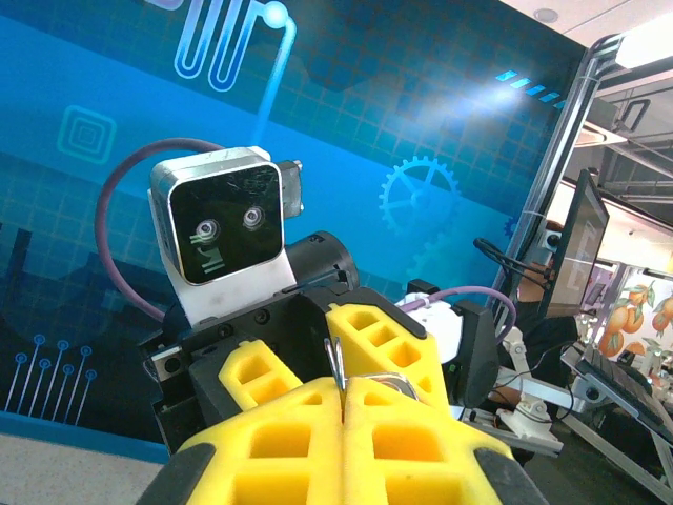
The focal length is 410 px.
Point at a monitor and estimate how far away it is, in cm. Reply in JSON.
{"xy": [587, 220], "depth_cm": 67.2}
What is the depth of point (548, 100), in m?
0.752
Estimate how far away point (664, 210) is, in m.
4.716
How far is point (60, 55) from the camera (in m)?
0.605
